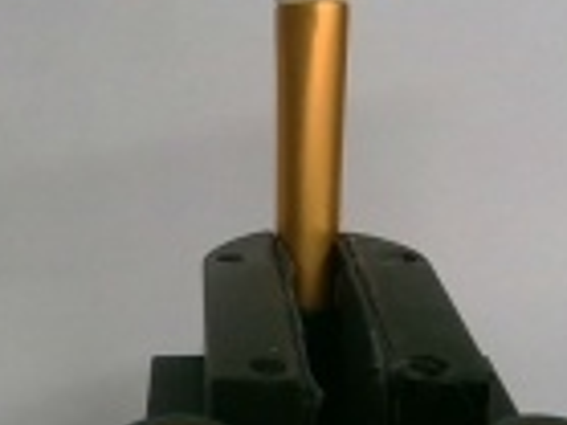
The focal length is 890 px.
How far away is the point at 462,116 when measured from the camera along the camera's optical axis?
0.164 m

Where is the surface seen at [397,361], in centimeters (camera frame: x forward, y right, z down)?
(8.2, 1.0, 1.4)

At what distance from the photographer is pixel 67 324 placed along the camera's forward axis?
14.2 cm

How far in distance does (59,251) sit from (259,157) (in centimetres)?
3.8

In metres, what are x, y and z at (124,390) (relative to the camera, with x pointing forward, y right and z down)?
(0.142, -0.026, 0.029)

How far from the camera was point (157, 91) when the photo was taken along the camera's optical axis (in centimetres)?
15.2

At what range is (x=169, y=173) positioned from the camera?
0.150 meters

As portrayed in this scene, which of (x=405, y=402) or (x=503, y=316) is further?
(x=503, y=316)

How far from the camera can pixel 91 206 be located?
5.76 inches

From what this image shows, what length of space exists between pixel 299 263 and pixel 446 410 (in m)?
0.033

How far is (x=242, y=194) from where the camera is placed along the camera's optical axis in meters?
0.152

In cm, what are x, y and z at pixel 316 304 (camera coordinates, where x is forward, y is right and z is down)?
(10.7, 0.4, 1.1)

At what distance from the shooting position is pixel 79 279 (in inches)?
5.65

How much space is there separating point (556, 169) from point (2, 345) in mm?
103

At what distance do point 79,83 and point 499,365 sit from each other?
0.088 m

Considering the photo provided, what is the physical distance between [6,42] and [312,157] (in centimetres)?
6.8

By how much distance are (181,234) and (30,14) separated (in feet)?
0.146

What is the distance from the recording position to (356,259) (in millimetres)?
103

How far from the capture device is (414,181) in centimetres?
16.0
